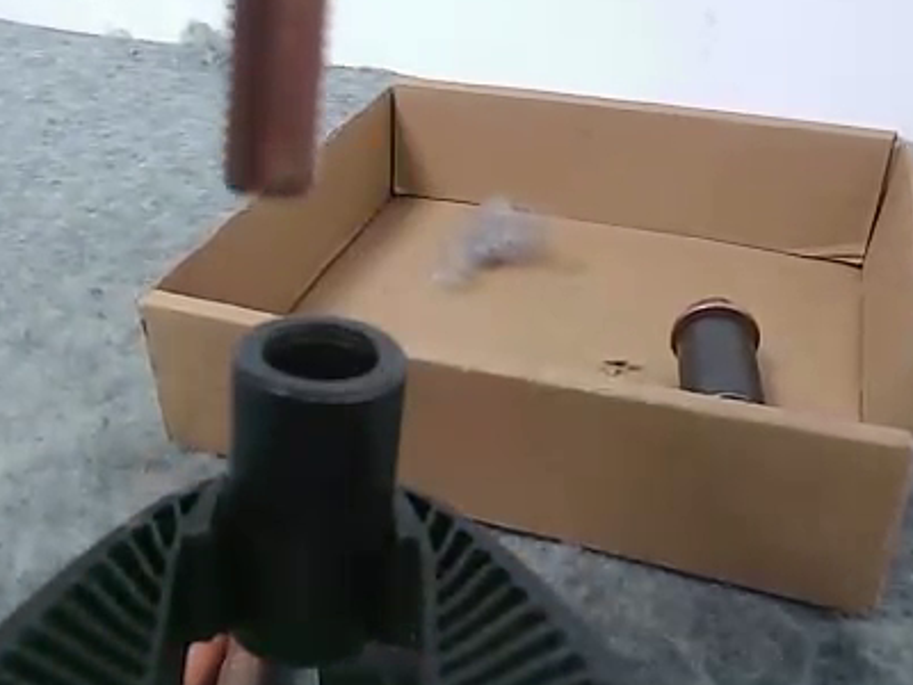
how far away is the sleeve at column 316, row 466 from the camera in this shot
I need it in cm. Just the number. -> 10.7
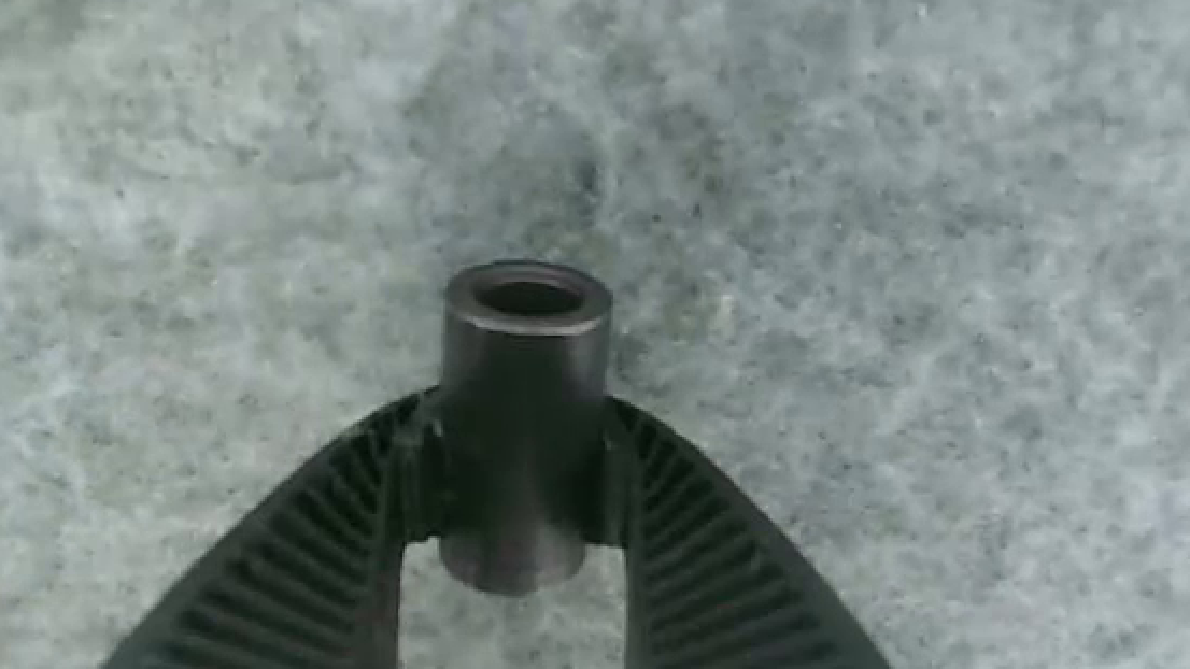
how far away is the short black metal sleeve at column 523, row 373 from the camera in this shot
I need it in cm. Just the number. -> 10.3
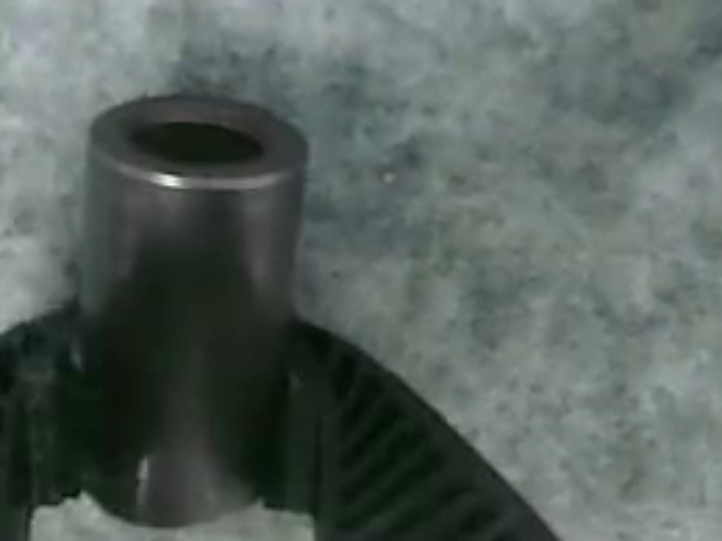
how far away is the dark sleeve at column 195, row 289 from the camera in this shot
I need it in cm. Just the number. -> 10.3
